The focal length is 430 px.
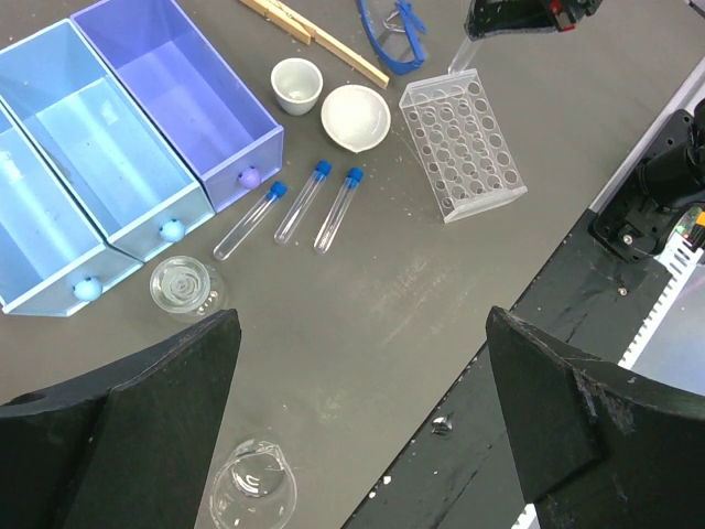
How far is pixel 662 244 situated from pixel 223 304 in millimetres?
440

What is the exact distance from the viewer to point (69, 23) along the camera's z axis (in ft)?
1.057

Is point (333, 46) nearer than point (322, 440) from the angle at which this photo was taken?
No

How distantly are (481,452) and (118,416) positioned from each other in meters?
0.370

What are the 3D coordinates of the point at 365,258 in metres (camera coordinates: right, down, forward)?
(0.006, -0.006, 0.402)

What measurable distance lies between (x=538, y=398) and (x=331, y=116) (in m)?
0.351

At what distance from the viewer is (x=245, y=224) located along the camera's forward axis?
1.274 feet

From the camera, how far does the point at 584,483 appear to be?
0.271ft

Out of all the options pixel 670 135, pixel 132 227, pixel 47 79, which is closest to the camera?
pixel 132 227

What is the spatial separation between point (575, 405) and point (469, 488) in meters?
0.338

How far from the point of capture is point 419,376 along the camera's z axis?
0.389m

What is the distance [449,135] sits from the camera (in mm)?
437

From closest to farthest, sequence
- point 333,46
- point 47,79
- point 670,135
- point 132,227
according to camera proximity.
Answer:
point 132,227 → point 47,79 → point 333,46 → point 670,135

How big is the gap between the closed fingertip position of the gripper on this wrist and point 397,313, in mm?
251

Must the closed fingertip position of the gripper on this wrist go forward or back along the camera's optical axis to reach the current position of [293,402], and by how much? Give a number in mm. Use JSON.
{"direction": "forward", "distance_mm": 218}

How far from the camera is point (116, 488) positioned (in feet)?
0.253

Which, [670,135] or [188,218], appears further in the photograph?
[670,135]

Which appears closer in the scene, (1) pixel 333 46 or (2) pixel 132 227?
(2) pixel 132 227

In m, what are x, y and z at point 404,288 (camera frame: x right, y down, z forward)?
(0.043, 0.021, 0.403)

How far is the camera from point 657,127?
0.485 m

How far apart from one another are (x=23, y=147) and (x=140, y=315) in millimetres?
179

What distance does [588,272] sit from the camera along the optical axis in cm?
43.5

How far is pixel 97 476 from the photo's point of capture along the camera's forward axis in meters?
0.072

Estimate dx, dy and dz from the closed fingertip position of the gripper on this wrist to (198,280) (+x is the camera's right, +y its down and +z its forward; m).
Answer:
(-0.109, -0.009, 0.141)

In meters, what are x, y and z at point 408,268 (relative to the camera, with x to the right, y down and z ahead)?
(0.047, 0.003, 0.407)

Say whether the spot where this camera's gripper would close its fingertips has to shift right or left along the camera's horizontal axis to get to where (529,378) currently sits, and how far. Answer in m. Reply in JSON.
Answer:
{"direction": "right", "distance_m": 0.043}

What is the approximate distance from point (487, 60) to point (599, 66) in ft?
0.458
